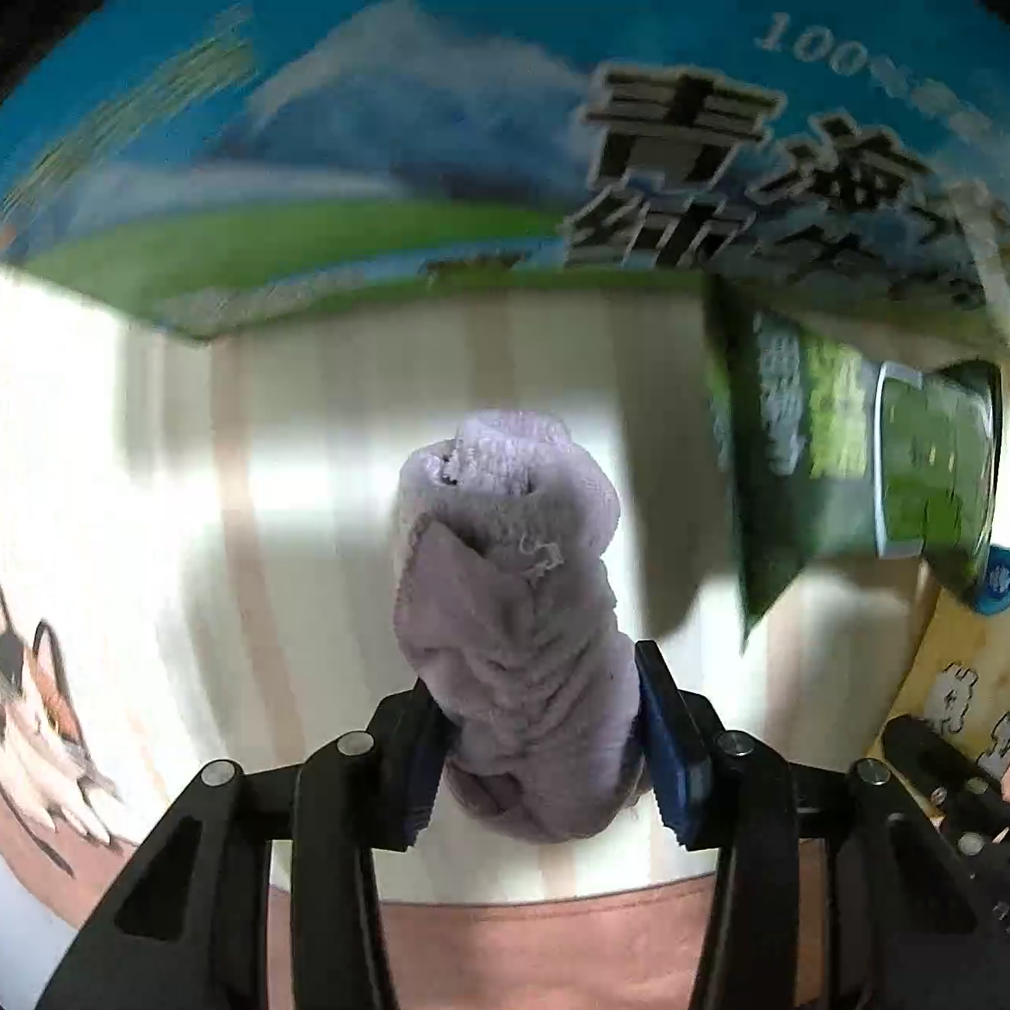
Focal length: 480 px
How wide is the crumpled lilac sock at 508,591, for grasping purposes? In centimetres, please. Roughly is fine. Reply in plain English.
A grasp on the crumpled lilac sock at 508,591 requires a jaw opening of about 4 cm.
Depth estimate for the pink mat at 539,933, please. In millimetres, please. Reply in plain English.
The distance from the camera to the pink mat at 539,933 is 149 mm.
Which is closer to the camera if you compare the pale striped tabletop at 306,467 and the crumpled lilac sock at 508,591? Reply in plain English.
The pale striped tabletop at 306,467 and the crumpled lilac sock at 508,591 differ in depth, and the closer of them is the crumpled lilac sock.
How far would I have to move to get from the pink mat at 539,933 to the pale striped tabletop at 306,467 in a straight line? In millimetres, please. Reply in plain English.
Between the pink mat at 539,933 and the pale striped tabletop at 306,467, the distance is 206 mm.
